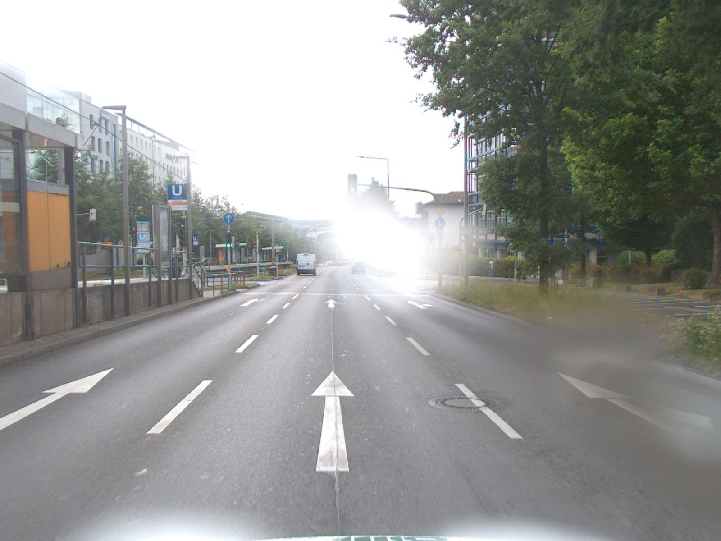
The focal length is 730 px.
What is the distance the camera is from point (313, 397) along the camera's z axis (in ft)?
27.1

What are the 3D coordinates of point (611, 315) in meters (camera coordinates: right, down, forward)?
(6.17, 1.06, 17.95)

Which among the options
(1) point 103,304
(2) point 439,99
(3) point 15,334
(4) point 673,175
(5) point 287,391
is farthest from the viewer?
(4) point 673,175

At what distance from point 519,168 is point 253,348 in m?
10.9

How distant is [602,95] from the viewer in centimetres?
1998

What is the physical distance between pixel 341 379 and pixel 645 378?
4.03 meters

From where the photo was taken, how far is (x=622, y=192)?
1050 inches

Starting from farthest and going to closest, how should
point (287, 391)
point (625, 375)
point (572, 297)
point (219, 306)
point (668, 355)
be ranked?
1. point (219, 306)
2. point (572, 297)
3. point (668, 355)
4. point (625, 375)
5. point (287, 391)

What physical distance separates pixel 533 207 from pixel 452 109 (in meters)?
3.79

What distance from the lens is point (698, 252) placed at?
37826 mm

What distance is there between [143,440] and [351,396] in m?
2.76

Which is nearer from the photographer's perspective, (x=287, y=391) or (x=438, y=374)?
(x=287, y=391)

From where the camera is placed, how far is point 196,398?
7999 millimetres

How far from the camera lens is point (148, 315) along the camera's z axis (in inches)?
717

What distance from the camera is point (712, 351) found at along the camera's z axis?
1064 cm

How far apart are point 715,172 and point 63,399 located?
21.6 m

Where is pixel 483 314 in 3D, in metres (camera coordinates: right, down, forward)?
(3.61, 1.24, 21.49)

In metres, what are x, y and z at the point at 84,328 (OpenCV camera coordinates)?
(-5.50, 1.11, 14.42)

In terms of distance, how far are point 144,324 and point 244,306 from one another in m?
7.11

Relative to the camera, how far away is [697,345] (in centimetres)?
1103

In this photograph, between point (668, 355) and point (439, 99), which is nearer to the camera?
point (668, 355)

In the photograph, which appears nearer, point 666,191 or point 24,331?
point 24,331

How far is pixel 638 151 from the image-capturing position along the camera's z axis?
3039 centimetres
